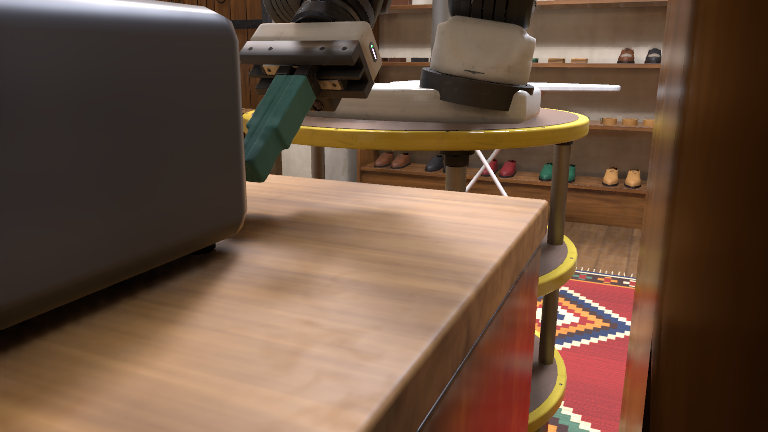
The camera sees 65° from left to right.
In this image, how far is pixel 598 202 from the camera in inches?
148.20

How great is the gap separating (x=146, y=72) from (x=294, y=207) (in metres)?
0.23

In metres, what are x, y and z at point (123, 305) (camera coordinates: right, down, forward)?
(-0.135, 0.046, 0.314)

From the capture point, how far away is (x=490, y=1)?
831 millimetres

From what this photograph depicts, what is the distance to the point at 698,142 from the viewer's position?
0.12m

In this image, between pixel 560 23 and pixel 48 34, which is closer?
pixel 48 34

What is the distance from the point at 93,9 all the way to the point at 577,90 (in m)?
2.82

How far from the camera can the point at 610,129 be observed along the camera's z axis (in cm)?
362.3

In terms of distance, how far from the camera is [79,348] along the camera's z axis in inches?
10.51

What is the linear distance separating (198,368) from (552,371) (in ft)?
3.12

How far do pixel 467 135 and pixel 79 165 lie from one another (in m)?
0.56

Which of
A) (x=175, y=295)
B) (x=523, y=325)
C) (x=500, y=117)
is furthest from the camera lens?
(x=500, y=117)

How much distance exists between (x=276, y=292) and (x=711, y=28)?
25.9 centimetres

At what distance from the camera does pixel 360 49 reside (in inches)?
19.55

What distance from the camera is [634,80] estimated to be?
3.80 meters

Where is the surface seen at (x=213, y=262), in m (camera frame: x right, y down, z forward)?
(-0.107, 0.029, 0.382)

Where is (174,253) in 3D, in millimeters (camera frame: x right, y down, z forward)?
(-120, 22, 349)

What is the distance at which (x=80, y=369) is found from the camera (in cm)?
24.9

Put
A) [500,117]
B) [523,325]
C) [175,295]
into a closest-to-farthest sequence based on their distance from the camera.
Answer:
[175,295], [523,325], [500,117]

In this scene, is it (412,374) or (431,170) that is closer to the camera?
(412,374)

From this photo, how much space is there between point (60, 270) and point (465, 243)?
9.94 inches

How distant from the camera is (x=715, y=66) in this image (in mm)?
101

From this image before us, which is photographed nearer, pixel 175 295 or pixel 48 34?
pixel 48 34
